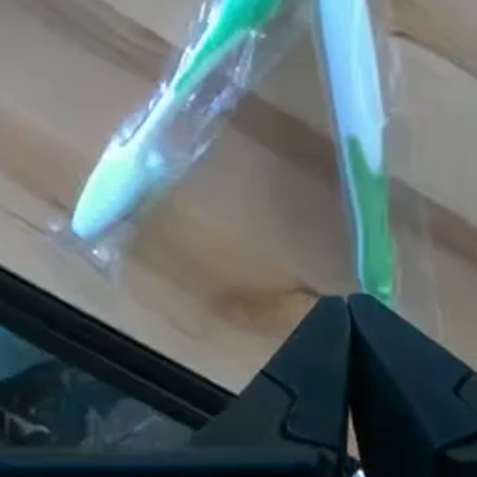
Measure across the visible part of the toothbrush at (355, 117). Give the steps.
True size ~ 1.4 cm
Endpoints: (333, 121), (384, 113)
Apparent size = sqrt((384 - 333)**2 + (121 - 113)**2) = 52 px
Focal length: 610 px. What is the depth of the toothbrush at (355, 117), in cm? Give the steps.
Distance from the camera = focal length * true size / apparent size = 610 * 1.4 / 52 = 16.4 cm
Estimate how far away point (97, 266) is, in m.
0.197
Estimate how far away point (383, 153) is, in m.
0.174
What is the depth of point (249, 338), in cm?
20.0
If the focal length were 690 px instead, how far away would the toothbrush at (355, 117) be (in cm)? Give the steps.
Distance from the camera = focal length * true size / apparent size = 690 * 1.4 / 52 = 18.6 cm
